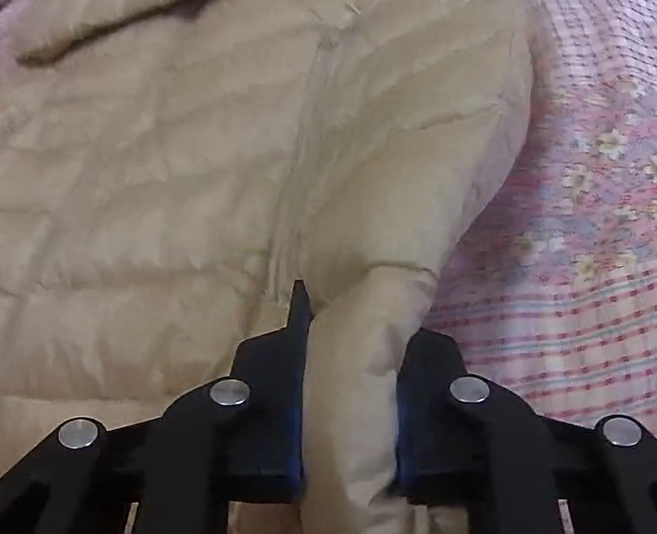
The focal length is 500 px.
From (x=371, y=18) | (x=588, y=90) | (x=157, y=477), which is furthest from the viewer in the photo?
(x=371, y=18)

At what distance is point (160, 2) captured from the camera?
309 mm

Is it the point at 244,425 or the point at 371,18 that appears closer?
the point at 244,425

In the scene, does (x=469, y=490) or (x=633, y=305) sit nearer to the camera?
(x=469, y=490)

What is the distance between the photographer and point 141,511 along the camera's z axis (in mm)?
58

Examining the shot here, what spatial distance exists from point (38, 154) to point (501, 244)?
288 mm

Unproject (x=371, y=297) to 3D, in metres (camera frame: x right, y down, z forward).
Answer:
(0.009, 0.006, 0.101)

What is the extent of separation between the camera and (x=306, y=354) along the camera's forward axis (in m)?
0.095

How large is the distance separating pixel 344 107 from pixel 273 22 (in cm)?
10.3

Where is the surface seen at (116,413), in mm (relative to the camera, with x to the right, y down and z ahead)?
(-83, 61, 181)

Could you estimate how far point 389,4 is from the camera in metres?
0.209

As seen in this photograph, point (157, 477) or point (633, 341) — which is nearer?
point (157, 477)

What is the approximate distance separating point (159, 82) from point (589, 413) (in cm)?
26.1

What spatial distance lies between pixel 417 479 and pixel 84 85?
0.326 meters

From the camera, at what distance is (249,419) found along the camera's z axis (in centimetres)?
8.1

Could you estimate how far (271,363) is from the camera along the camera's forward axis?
93mm

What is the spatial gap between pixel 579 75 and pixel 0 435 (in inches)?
12.08

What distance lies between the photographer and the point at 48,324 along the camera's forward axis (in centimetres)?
21.6

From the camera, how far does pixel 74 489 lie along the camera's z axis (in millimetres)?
61

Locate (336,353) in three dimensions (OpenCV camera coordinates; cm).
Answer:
(0.1, 1.6, 9.2)

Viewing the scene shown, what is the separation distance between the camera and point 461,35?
16.7 cm

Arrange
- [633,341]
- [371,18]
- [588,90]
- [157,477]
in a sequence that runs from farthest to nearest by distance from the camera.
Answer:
[371,18]
[588,90]
[633,341]
[157,477]

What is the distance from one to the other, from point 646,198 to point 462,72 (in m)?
0.077
